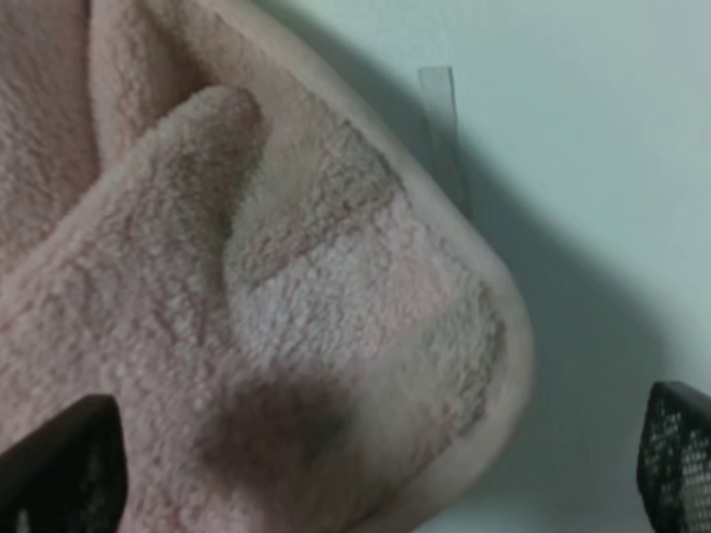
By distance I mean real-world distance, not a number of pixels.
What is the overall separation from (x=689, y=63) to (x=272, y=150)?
3.88 inches

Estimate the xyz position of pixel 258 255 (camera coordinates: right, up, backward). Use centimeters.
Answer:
(-2.3, 0.3, -15.4)

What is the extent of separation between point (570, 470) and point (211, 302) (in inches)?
3.83

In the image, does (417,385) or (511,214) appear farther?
(511,214)

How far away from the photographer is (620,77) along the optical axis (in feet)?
0.526

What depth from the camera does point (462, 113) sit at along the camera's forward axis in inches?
6.69

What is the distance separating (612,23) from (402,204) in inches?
2.60

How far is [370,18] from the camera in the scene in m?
0.174

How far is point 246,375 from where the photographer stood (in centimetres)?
14.6

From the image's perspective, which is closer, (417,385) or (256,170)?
(417,385)

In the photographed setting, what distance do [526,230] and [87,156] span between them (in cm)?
10.8

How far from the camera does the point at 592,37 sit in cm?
16.1

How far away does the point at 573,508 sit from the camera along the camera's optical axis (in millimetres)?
170

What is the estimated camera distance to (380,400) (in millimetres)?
133

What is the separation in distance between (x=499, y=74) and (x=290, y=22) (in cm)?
5.6

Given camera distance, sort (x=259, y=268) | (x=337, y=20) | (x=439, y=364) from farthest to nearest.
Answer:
1. (x=337, y=20)
2. (x=259, y=268)
3. (x=439, y=364)

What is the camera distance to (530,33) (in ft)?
0.542

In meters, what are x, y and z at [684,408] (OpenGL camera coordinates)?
(0.047, -0.020, -0.099)

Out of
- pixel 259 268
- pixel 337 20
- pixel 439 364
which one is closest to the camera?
pixel 439 364

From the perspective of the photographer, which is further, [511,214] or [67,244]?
[511,214]

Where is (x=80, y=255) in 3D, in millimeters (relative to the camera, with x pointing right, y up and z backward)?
(-58, 2, -142)

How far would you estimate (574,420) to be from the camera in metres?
0.169

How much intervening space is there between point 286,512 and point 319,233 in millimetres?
60
